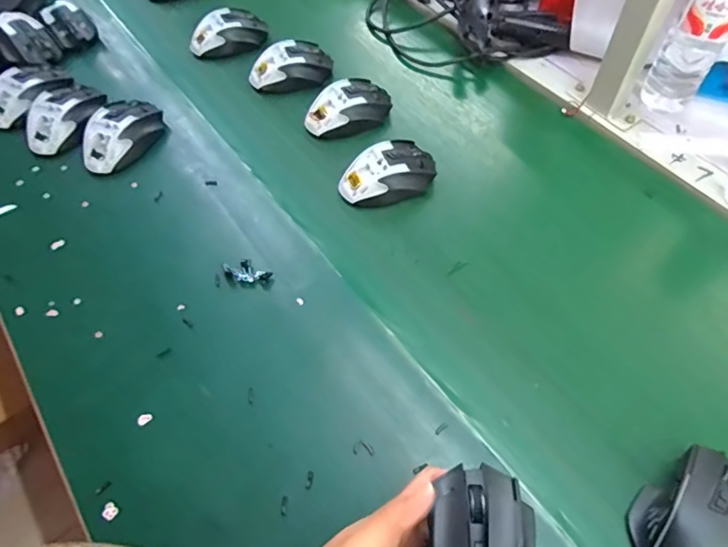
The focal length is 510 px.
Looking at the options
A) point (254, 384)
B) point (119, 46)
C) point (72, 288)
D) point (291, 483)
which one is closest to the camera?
point (291, 483)

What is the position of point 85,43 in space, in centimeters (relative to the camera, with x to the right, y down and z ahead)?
(-40.8, -33.7, 75.4)

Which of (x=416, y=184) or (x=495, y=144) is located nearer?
(x=416, y=184)

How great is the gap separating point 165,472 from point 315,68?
0.547 m

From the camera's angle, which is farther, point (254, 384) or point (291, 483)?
point (254, 384)

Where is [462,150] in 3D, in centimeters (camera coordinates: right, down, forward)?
(12.8, -15.9, 65.1)

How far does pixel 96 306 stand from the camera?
52.7 centimetres

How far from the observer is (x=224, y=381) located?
0.478 metres

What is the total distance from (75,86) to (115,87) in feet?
0.205

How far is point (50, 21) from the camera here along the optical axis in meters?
0.750

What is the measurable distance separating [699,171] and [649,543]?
1.440 feet

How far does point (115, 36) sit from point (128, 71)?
3.09 inches

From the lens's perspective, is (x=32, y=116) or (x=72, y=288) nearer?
(x=72, y=288)

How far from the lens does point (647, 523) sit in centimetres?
38.9

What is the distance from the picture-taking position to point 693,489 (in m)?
0.378

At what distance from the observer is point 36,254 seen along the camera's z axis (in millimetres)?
562

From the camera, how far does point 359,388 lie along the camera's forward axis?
0.465 m

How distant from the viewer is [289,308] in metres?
0.518

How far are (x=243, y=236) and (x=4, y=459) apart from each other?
1.012 metres

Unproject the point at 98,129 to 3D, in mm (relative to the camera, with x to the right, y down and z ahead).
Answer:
(-319, -173, 621)

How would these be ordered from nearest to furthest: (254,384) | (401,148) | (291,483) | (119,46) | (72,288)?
(291,483), (254,384), (72,288), (401,148), (119,46)

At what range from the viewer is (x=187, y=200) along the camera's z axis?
59.1 cm

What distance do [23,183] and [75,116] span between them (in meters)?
0.103
